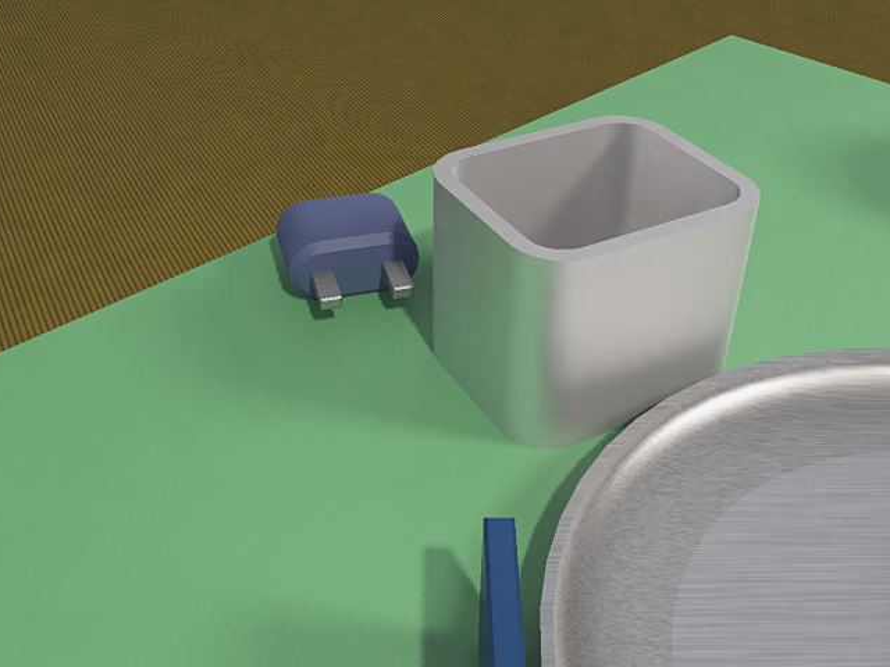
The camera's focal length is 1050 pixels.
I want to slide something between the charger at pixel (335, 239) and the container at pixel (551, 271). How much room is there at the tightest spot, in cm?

about 1.0 cm

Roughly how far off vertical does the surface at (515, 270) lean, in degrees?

about 0 deg

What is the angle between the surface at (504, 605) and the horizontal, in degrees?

about 0 deg

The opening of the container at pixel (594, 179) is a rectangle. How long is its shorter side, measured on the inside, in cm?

about 5.3 cm

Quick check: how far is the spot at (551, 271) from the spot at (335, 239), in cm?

about 9.6 cm

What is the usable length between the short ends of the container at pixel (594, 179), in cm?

about 6.3 cm

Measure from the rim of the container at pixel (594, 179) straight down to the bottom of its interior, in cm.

about 5.3 cm

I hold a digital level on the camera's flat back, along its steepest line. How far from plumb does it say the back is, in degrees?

about 36 deg

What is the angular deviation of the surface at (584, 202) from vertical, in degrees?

about 0 deg

